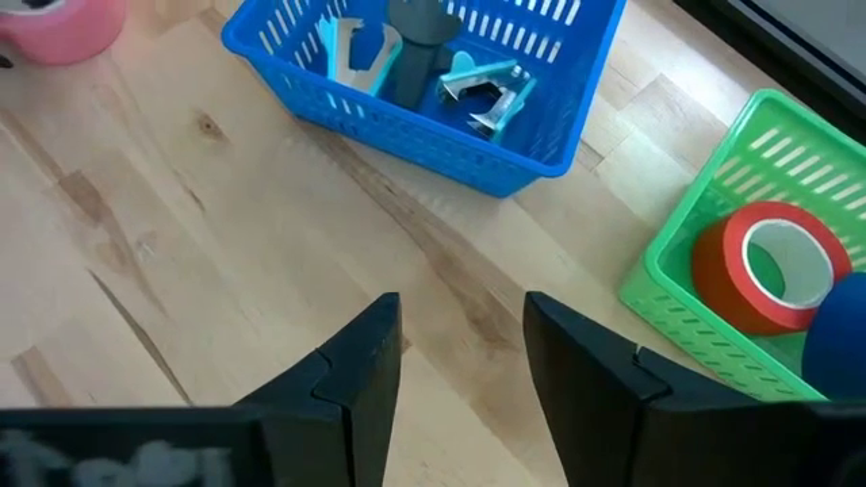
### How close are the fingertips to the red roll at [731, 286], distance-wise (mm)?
148 mm

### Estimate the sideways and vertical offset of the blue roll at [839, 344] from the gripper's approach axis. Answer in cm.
right: 15.1 cm, down: 4.3 cm

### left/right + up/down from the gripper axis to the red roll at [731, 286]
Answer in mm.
right: 122 mm, down: 30 mm

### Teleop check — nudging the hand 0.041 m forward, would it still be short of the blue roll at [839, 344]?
yes

